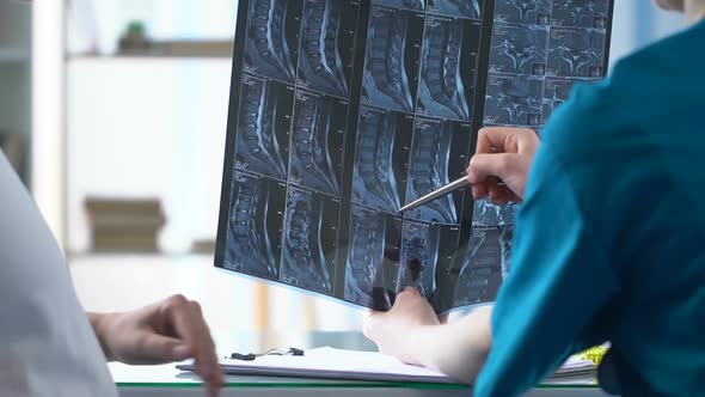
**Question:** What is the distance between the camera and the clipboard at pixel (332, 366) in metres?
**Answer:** I'd say 1.69 m.

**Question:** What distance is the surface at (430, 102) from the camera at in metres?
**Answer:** I'd estimate 1.80 m.

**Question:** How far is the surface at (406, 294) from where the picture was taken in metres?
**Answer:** Estimated at 1.78 m.

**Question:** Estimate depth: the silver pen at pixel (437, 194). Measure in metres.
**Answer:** I'd say 1.77 m.

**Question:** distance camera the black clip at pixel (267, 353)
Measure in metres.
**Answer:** I'd say 1.79 m.

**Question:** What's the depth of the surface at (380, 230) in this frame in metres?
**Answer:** 1.79 m from the camera.

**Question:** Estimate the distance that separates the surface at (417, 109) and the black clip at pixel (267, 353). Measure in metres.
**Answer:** The distance is about 0.29 m.

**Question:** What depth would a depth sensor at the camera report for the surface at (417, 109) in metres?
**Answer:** Around 1.80 m.

